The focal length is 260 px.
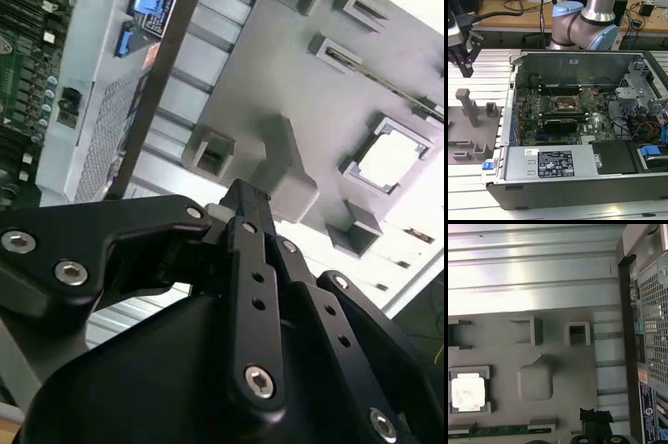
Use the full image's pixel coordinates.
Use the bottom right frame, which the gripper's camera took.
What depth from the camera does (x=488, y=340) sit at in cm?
36.8

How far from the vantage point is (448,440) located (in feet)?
1.209

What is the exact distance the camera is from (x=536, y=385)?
0.741 ft

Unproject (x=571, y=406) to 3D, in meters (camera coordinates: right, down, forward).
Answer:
(0.019, 0.100, 0.366)

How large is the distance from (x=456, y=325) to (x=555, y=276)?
15.0 cm

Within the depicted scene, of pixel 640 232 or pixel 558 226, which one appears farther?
pixel 558 226

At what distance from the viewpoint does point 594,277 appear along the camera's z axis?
368 millimetres

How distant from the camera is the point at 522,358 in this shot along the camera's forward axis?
366 mm

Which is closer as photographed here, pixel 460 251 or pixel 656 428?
pixel 656 428

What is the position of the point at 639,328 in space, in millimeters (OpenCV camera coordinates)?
(105, -8, 326)

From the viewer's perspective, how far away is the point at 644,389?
349 millimetres

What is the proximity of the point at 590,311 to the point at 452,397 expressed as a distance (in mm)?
218

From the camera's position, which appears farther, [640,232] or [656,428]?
[656,428]

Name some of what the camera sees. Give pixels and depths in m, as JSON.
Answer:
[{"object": "cpu", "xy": [469, 393], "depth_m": 0.355}]

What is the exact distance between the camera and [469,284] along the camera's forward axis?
37.5 centimetres

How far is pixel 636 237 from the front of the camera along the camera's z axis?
0.838 feet

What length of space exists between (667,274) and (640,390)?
18.8cm

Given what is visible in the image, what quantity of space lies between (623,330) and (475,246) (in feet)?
0.788
